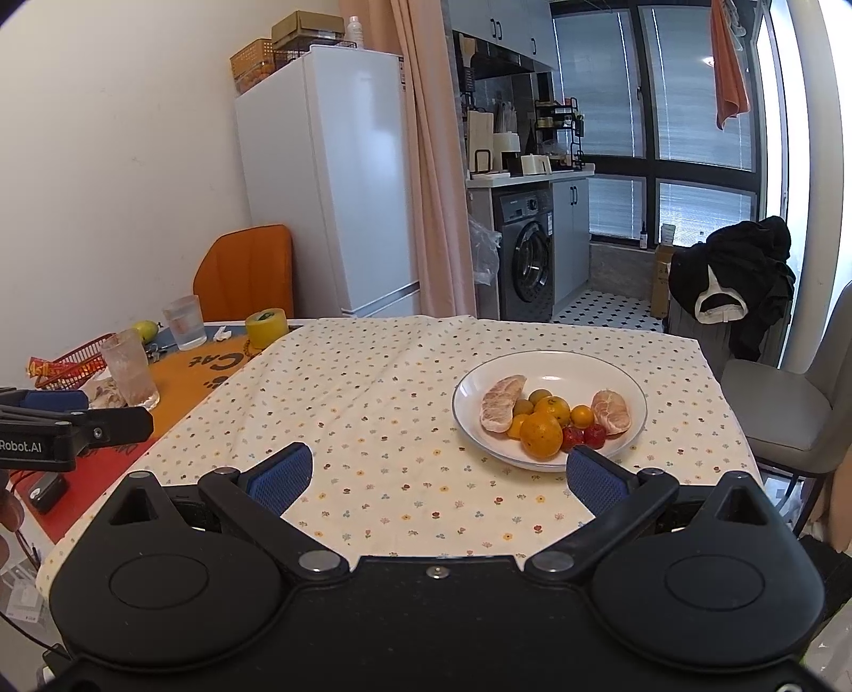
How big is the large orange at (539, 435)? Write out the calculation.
Actual span ~ 4.1 cm
Edge pixels: (526, 450), (556, 419)
Apparent span = sqrt((556 - 526)**2 + (450 - 419)**2) = 43 px
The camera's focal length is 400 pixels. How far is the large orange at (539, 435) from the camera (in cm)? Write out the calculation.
Depth = focal length * actual span / apparent span = 400 * 4.1 / 43 = 38.1 cm
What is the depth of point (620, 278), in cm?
266.4
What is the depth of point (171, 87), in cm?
96.1
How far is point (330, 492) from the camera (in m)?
0.358
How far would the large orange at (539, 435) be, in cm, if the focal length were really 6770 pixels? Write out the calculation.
Depth = focal length * actual span / apparent span = 6770 * 4.1 / 43 = 645.5 cm
